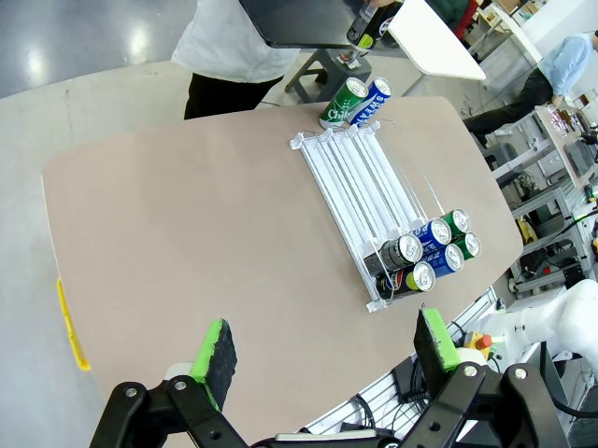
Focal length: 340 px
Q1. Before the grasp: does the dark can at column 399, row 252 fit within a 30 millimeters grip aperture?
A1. No

